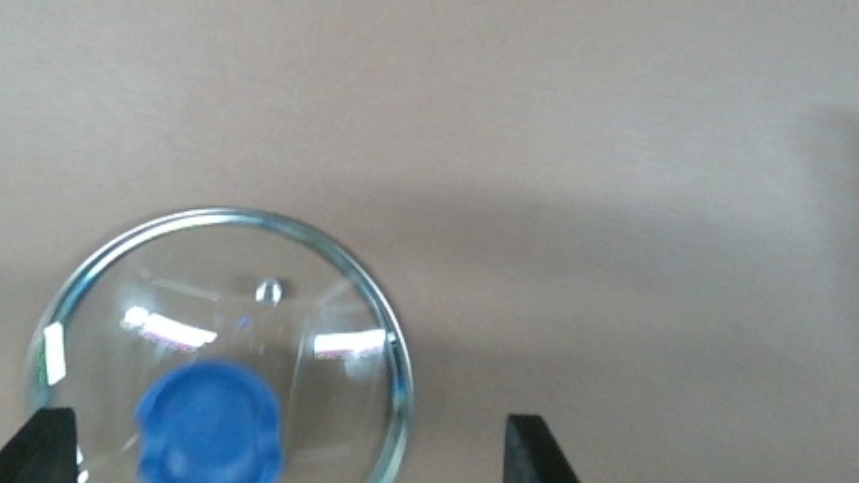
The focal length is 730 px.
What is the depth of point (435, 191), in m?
0.336
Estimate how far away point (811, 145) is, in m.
0.347
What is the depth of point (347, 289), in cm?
33.4
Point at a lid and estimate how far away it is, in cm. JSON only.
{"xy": [313, 304], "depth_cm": 33.4}
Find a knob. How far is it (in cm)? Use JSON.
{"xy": [210, 435], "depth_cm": 27.7}
